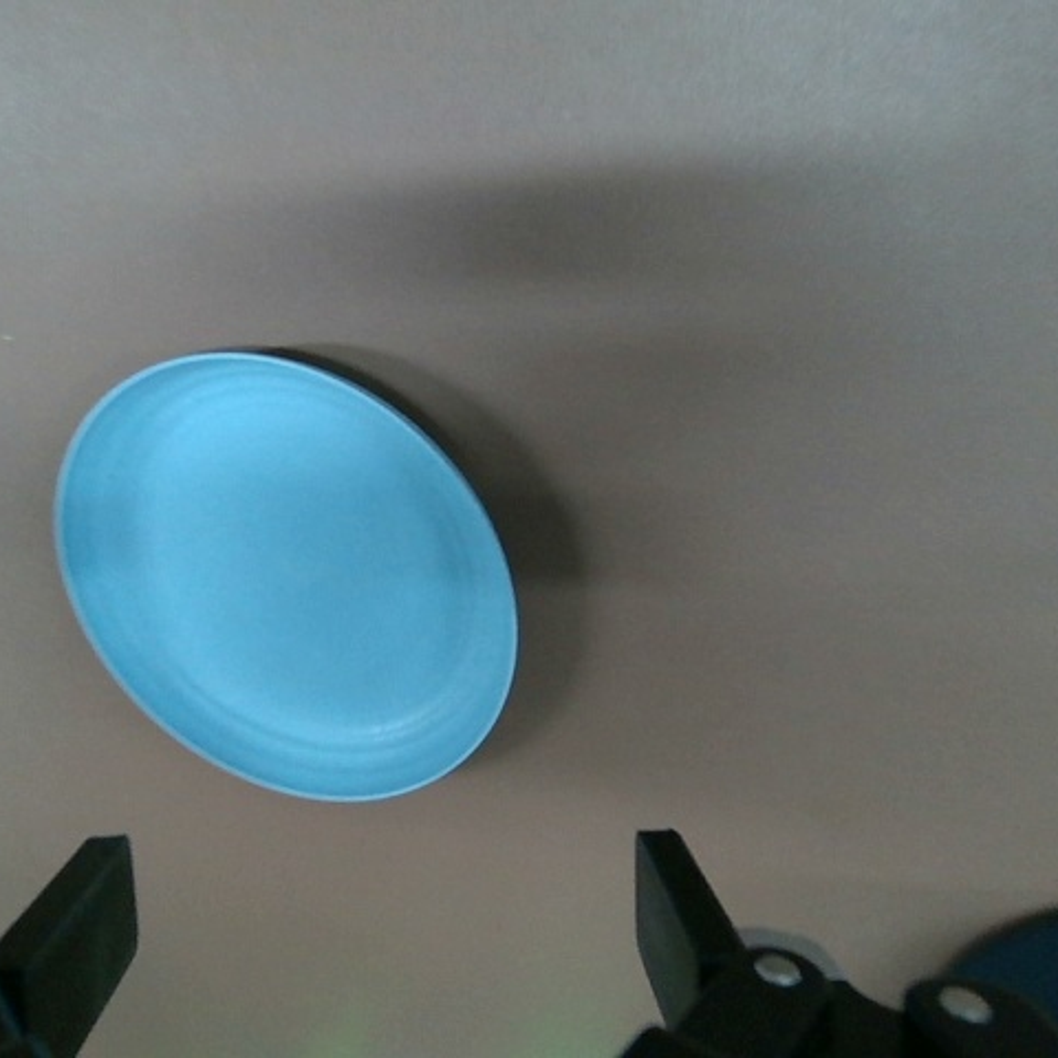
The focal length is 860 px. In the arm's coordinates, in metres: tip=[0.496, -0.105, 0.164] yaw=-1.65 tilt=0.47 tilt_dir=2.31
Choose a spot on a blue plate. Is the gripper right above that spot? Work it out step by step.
Blue plate: at (285, 571)
Where the gripper would land: (563, 497)
Offset right in the image ≈ -0.115 m
Offset up in the image ≈ -0.047 m
Image right, in the arm's axes = (cos(yaw), sin(yaw)) = (cos(-1.65), sin(-1.65)) = (-0.079, -0.997)
Image up, in the arm's axes = (-sin(yaw), cos(yaw)) = (0.997, -0.079)
Move = offset right × image right + offset up × image up = -0.115 × (-0.079, -0.997) + (-0.047) × (0.997, -0.079) = (-0.038, 0.118) m
Goal = tip + move = (0.496, -0.105) + (-0.038, 0.118) = (0.458, 0.013) m
Length of the move = √((-0.038)² + 0.118²) = 0.124 m
Lined up (within 0.02 m)? 0.124 ≥ 0.02, so no
